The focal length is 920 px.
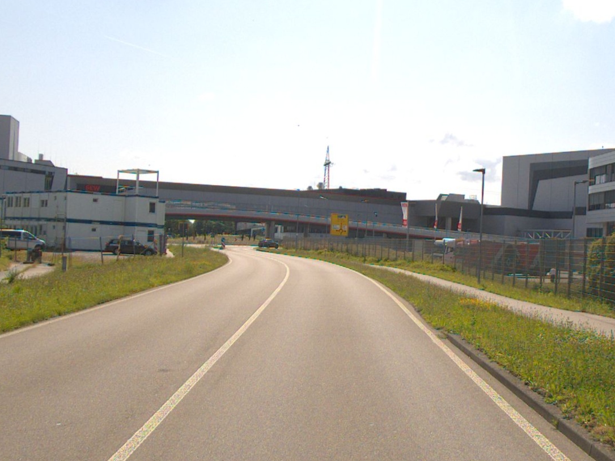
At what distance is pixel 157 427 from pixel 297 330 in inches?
329

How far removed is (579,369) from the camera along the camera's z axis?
9.27 m

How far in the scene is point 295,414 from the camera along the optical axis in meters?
8.30

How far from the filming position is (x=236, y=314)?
19030 mm

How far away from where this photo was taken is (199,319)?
59.0 ft

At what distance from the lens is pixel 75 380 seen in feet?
32.8

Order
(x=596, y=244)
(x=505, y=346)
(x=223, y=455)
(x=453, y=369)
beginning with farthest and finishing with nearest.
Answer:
1. (x=596, y=244)
2. (x=505, y=346)
3. (x=453, y=369)
4. (x=223, y=455)

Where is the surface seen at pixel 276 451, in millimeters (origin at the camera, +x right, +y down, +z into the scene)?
(-227, 1550, 6740)

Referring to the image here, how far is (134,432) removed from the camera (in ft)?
24.3

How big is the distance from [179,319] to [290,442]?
11119mm

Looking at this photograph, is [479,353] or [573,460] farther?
[479,353]

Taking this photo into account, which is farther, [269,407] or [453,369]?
[453,369]

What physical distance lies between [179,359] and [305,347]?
2.19 m

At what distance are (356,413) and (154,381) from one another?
9.07ft

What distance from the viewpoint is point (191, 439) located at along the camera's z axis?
7.12m

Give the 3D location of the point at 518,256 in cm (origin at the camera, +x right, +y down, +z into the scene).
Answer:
(921, 107, 3959)

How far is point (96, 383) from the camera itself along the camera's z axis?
9896 mm

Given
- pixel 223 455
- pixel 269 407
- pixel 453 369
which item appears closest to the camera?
pixel 223 455

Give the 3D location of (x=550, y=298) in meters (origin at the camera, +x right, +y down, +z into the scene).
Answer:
(7.58, 2.03, 28.23)

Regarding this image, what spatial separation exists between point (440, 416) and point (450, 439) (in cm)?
99

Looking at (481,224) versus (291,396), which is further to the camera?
(481,224)

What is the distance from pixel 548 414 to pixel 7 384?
5509 mm

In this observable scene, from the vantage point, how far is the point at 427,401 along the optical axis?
9003mm
